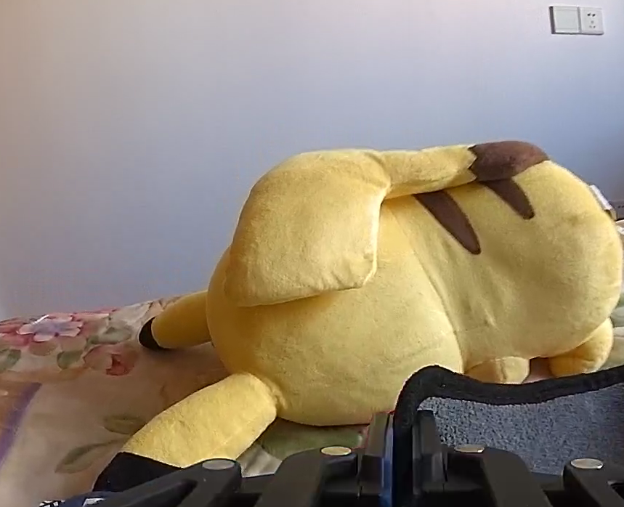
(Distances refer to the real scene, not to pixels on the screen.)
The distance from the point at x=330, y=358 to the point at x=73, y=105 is 50.5 in.
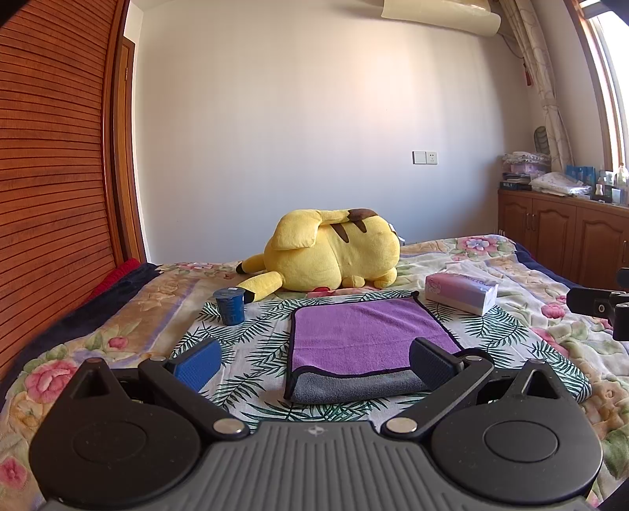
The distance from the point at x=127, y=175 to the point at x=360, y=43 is 68.0 in.
